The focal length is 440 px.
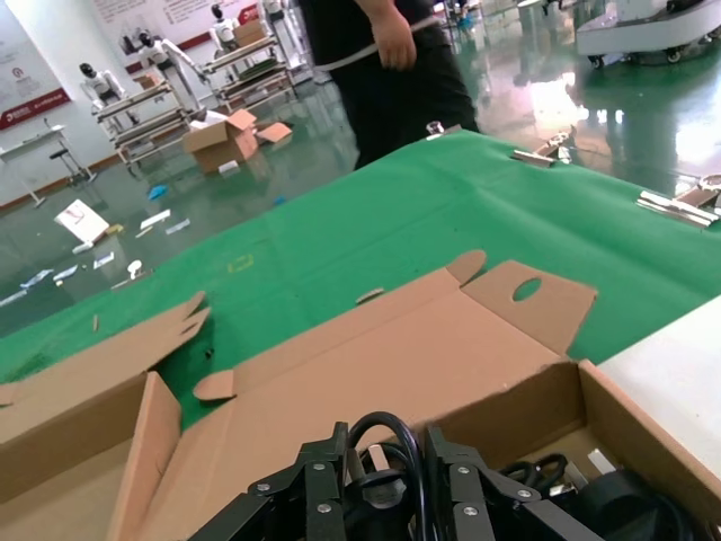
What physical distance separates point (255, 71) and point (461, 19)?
9.378 feet

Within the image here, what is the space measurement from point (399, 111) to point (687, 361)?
3.341 ft

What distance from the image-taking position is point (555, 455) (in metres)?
0.233

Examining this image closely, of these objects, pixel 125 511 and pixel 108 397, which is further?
pixel 108 397

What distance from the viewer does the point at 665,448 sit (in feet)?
0.617

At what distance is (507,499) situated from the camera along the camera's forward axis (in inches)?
4.62

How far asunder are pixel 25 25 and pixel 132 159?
170.0 cm

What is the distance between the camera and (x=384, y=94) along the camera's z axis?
1152 mm

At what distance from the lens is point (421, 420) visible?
25.3 cm

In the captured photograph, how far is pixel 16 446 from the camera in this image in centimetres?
39.6

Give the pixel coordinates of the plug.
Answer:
(385, 491)

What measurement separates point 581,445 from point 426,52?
1070mm

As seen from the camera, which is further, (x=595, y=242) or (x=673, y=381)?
(x=595, y=242)

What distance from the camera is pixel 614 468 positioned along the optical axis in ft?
0.759

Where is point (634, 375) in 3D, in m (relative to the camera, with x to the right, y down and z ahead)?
(0.176, 0.066, 0.284)

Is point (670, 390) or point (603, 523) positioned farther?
point (670, 390)

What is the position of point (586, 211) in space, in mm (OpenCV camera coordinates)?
(230, -64, 452)

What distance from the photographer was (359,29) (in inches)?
42.72
